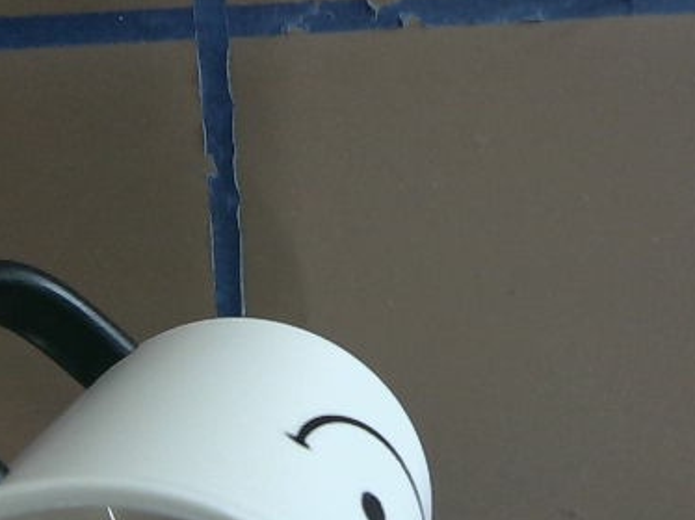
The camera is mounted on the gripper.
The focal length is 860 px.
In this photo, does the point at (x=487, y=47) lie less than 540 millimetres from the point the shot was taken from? yes
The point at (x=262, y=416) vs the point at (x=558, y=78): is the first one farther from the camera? no
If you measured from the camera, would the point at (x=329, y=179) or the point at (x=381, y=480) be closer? the point at (x=381, y=480)
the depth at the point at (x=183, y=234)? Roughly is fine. 269 millimetres
